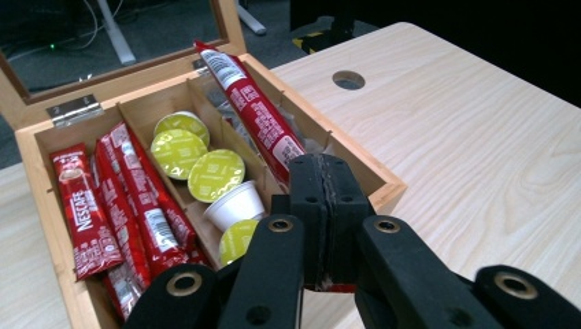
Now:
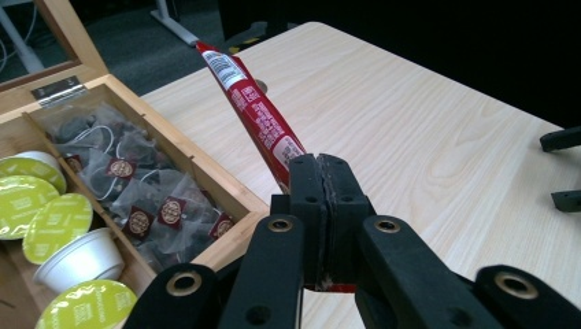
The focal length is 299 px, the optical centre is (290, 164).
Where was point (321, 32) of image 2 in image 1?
[413, 33]
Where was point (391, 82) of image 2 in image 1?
[484, 88]
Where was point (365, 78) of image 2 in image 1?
[458, 82]
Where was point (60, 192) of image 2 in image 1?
[207, 147]
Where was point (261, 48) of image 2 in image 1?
[357, 43]
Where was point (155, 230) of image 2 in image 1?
hidden
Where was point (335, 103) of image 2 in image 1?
[429, 102]
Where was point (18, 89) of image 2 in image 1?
[184, 59]
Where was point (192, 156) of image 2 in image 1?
[330, 131]
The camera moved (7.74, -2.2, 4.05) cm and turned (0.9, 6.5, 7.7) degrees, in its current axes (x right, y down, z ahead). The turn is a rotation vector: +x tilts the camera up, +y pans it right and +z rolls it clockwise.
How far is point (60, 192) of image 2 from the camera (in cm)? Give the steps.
Match in image 1: (207, 147)
Lens distortion: small
With the camera's turn undone = (207, 147) rotated by (-0.9, -6.5, -7.7) degrees = (168, 165)
Parallax in x = 168 − 60 = 108 px
Pixels from centre = 168 − 290 = -122 px
Depth = (focal length × move right − pixels from centre × move ahead) / parallax = (299 × 7.74 − (-122) × 4.05) / 108 = (2314.26 − (-494.1)) / 108 = 2808.36 / 108 = 26.0 cm
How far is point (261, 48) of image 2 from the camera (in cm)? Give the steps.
Match in image 1: (357, 43)
Lens distortion: small
With the camera's turn undone = (357, 43) rotated by (-0.9, -6.5, -7.7) degrees = (306, 45)
Parallax in x = 306 − 261 = 45 px
Pixels from centre = 306 − 290 = 16 px
Depth = (focal length × move right − pixels from centre × move ahead) / parallax = (299 × 7.74 − 16 × 4.05) / 45 = (2314.26 − 64.8) / 45 = 2249.46 / 45 = 50.0 cm
